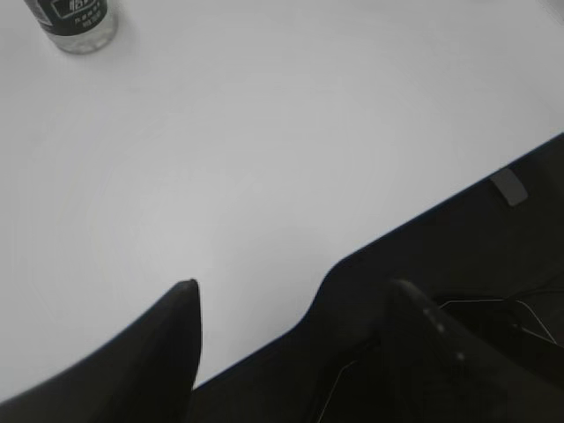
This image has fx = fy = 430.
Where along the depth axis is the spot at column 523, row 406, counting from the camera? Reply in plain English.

The camera is 64 millimetres from the spot at column 523, row 406.

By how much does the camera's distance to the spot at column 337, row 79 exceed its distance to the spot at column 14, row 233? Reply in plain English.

The spot at column 337, row 79 is farther by 54 millimetres.

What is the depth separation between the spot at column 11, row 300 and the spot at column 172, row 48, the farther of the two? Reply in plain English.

The spot at column 172, row 48 is farther by 83 millimetres.

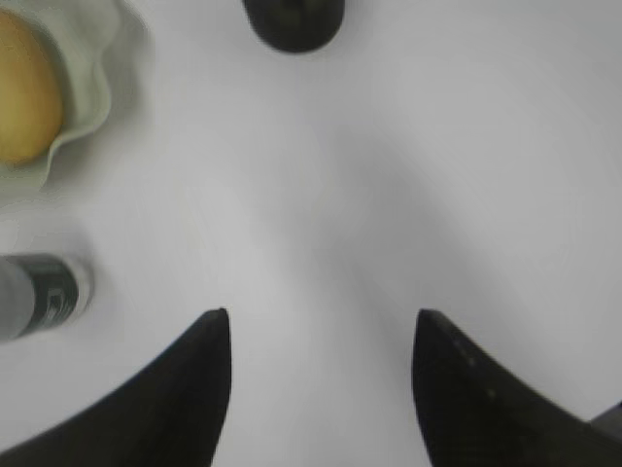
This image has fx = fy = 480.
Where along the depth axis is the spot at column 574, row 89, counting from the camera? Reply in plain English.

The camera is 374 millimetres from the spot at column 574, row 89.

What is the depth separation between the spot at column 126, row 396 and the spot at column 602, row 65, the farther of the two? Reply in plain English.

The spot at column 602, row 65 is farther by 296 millimetres.

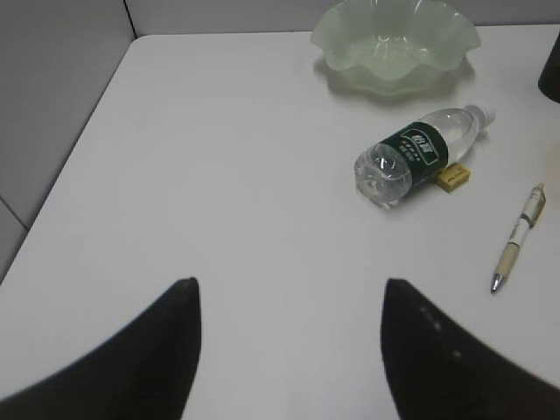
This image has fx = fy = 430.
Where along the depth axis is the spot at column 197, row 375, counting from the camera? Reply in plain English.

The camera is 339 millimetres from the spot at column 197, row 375.

